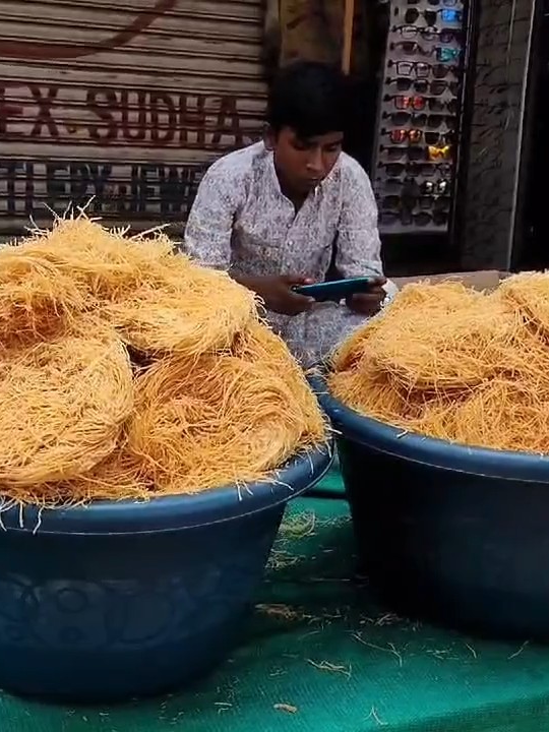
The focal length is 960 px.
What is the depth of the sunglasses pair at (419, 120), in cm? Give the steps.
Opposite edges: (390, 118), (455, 122)
Actual size ≈ 36.9 cm
Apparent size = √((455 − 390)² + (122 − 118)²) = 65 px
Depth = focal length × actual size / apparent size = 960 × 36.9 / 65 = 545.0 cm
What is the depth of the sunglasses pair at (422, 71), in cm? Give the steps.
Opposite edges: (385, 69), (452, 72)
Actual size ≈ 37.9 cm
Apparent size = √((452 − 385)² + (72 − 69)²) = 67 px
Depth = focal length × actual size / apparent size = 960 × 37.9 / 67 = 543.0 cm
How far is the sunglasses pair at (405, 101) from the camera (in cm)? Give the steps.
Opposite edges: (382, 101), (427, 103)
Actual size ≈ 25.0 cm
Apparent size = √((427 − 382)² + (103 − 101)²) = 45 px
Depth = focal length × actual size / apparent size = 960 × 25.0 / 45 = 533.3 cm
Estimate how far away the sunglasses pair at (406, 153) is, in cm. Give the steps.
Opposite edges: (380, 154), (428, 153)
Actual size ≈ 27.6 cm
Apparent size = √((428 − 380)² + (154 − 153)²) = 48 px
Depth = focal length × actual size / apparent size = 960 × 27.6 / 48 = 552.0 cm
